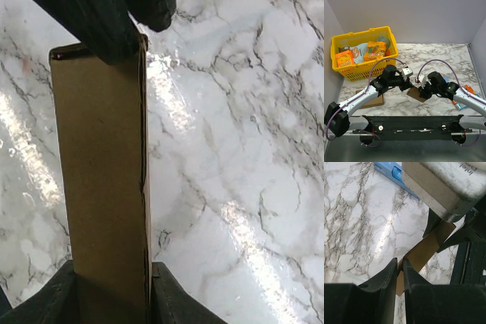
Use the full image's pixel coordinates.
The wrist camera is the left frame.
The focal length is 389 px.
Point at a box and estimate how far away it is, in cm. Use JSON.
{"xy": [104, 176], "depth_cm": 11.4}
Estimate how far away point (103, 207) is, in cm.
11.8
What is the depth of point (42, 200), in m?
0.277
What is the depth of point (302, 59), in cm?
25.7
